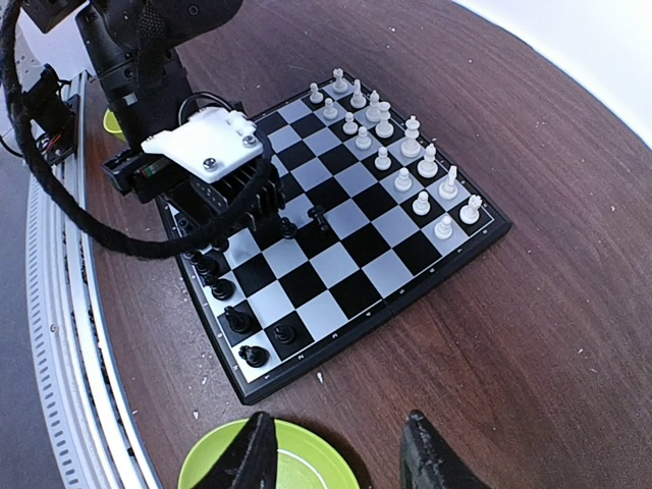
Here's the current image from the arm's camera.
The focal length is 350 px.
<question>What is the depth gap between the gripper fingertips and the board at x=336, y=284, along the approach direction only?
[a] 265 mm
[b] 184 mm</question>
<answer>[b] 184 mm</answer>
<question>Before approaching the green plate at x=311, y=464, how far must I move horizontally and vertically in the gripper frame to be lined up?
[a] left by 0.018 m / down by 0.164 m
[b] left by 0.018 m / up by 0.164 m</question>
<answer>[a] left by 0.018 m / down by 0.164 m</answer>
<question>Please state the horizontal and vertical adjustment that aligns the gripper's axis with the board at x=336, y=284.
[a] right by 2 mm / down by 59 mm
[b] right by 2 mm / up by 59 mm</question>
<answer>[a] right by 2 mm / down by 59 mm</answer>
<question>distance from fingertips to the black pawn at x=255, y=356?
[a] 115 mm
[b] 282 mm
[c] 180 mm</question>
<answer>[c] 180 mm</answer>
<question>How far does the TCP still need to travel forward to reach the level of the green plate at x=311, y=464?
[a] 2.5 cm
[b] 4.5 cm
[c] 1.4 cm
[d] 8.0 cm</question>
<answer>[d] 8.0 cm</answer>
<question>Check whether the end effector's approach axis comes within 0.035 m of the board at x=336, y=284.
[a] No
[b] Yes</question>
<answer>[a] No</answer>
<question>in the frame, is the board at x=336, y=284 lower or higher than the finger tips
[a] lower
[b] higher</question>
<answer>[b] higher</answer>
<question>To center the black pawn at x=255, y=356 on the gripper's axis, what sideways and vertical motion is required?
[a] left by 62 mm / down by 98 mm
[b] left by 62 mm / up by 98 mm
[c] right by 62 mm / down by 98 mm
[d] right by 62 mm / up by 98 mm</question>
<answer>[a] left by 62 mm / down by 98 mm</answer>
